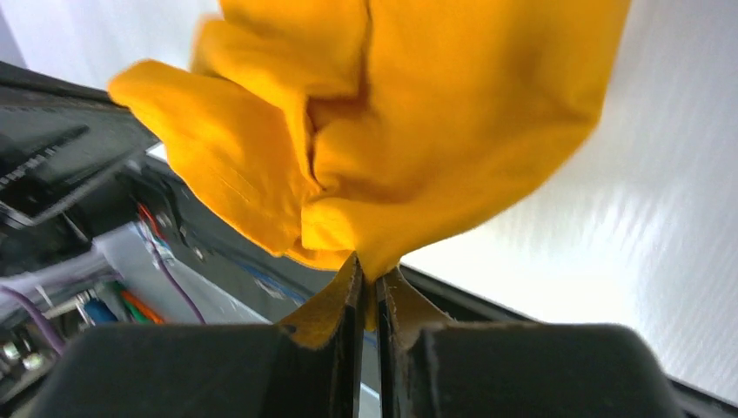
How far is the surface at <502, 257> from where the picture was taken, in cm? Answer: 19.0 cm.
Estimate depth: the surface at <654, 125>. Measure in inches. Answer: 5.1 in.
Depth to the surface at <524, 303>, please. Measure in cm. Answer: 19.3 cm.
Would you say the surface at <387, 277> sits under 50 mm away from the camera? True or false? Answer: False.
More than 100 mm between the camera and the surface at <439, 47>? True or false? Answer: True.
